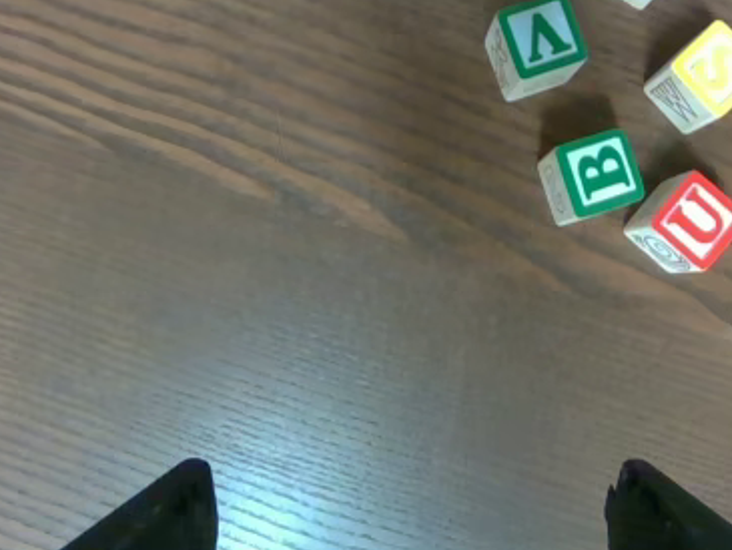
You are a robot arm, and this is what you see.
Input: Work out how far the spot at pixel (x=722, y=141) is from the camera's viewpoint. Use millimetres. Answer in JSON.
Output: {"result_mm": 281}
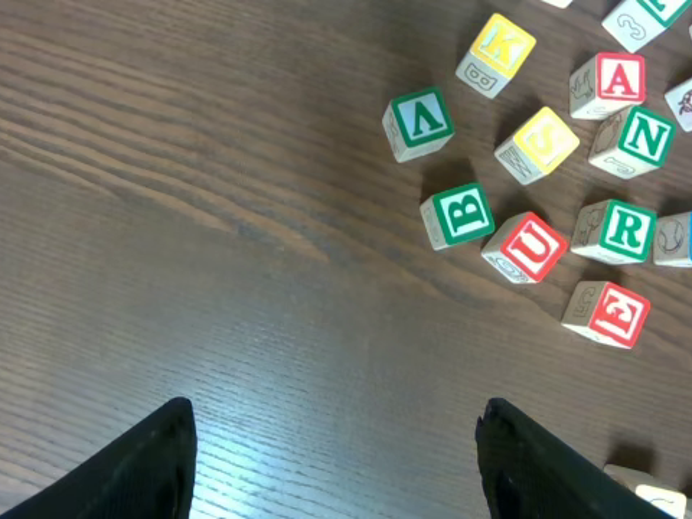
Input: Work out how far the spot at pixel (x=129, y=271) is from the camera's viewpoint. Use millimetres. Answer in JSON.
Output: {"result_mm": 278}
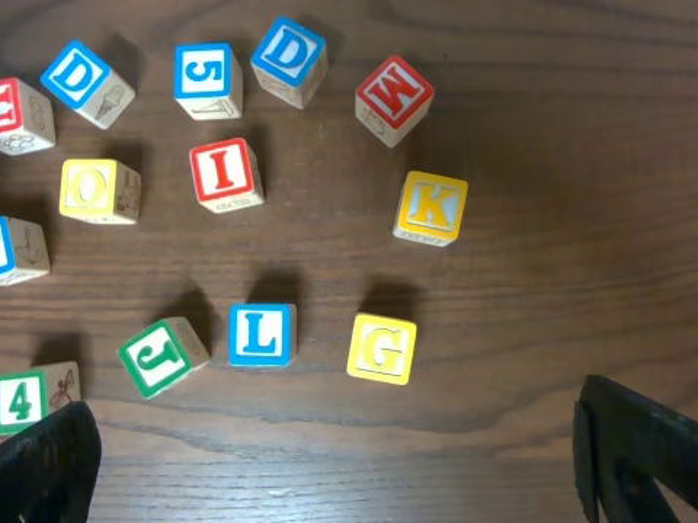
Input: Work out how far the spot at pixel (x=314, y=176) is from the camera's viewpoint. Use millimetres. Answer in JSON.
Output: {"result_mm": 269}
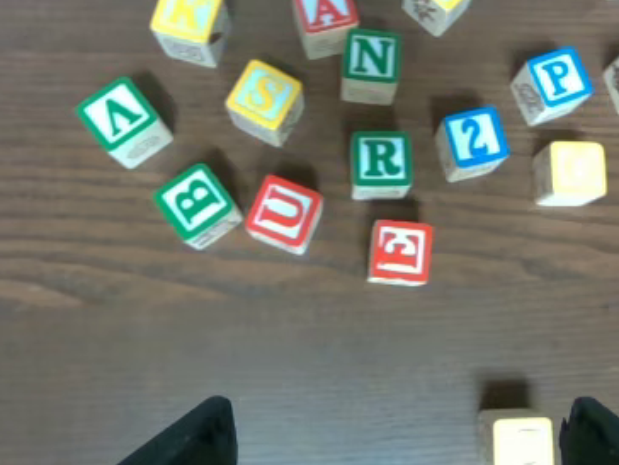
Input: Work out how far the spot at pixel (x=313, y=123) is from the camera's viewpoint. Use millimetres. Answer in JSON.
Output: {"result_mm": 321}
